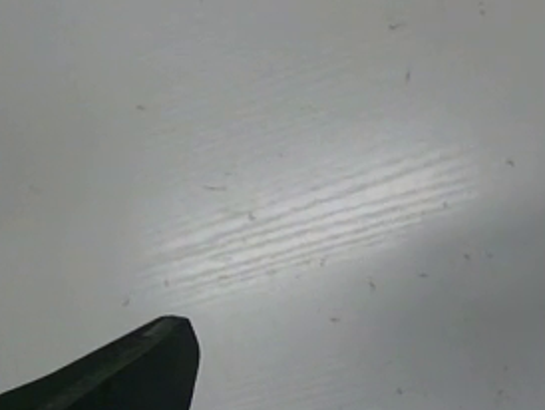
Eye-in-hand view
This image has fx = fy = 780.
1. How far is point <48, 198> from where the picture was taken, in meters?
0.437 meters
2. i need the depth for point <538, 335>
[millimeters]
386 millimeters
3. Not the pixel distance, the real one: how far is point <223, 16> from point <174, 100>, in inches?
2.0 inches
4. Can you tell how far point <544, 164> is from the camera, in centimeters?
38.8 centimeters
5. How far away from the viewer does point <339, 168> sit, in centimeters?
40.9 centimeters
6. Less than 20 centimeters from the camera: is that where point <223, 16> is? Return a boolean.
false
